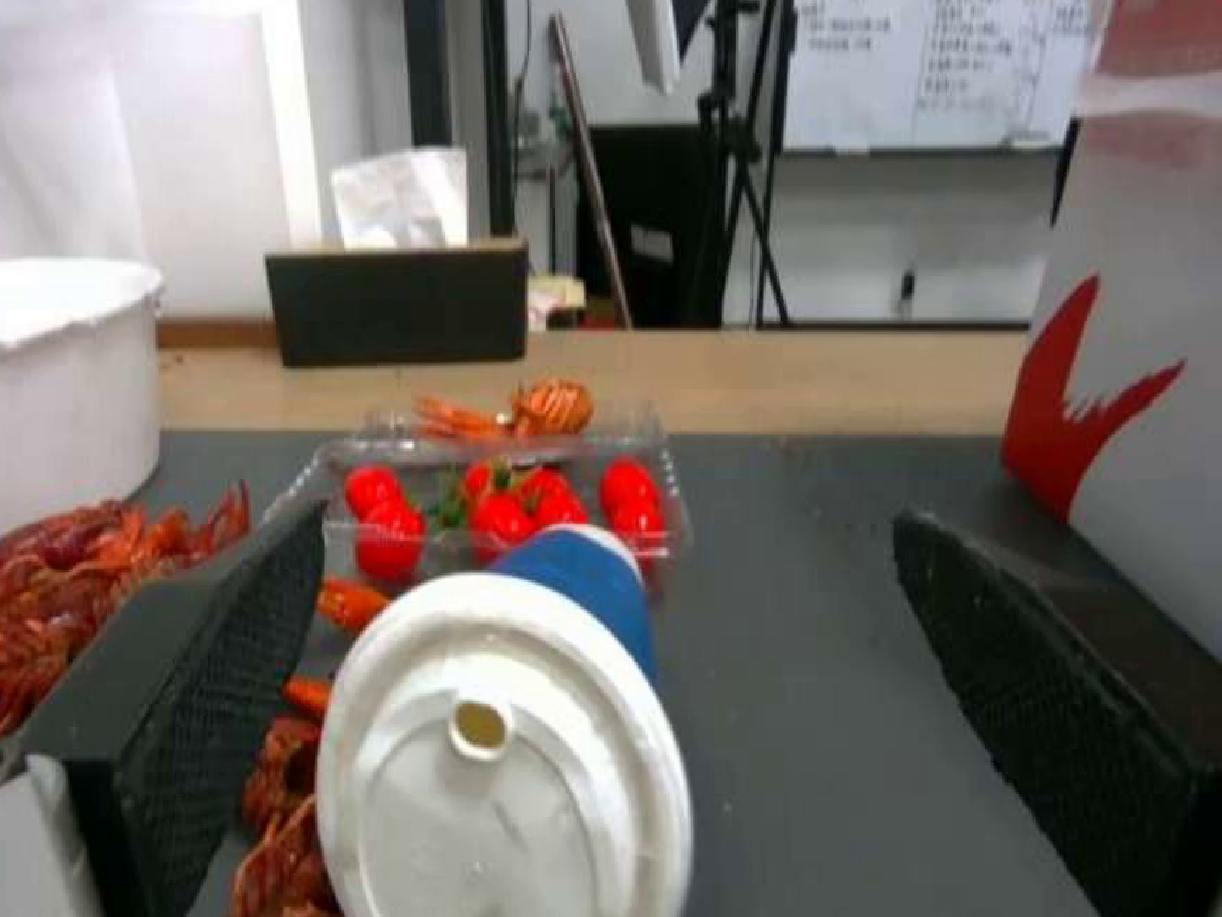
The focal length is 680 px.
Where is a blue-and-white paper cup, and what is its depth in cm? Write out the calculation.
Pixel: (506, 774)
Endpoints: (320, 742), (676, 742)
Apparent size = 676 - 320 = 356 px
True size: about 8.1 cm
Depth = focal length * true size / apparent size = 680 * 8.1 / 356 = 15.5 cm
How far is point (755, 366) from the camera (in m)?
0.607
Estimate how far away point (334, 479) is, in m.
0.401
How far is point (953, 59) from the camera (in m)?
2.194
